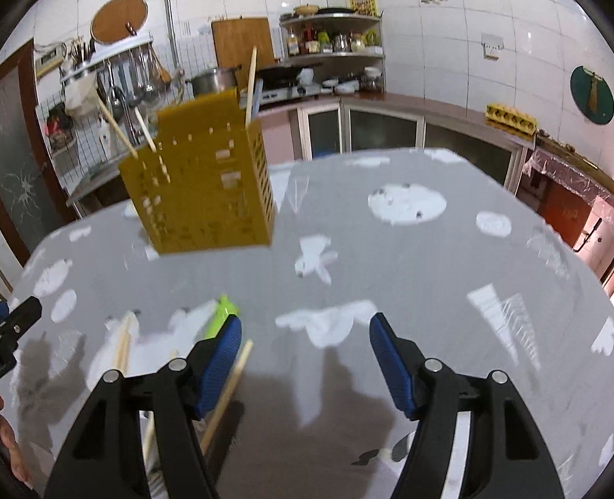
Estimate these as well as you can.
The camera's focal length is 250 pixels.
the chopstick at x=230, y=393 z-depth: 0.14 meters
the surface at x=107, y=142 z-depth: 0.94 meters
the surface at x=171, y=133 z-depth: 0.24 meters
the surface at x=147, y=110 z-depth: 1.03 meters
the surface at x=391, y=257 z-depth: 0.23 meters
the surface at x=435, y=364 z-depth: 0.07 meters
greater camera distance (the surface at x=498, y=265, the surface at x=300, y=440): the surface at x=498, y=265
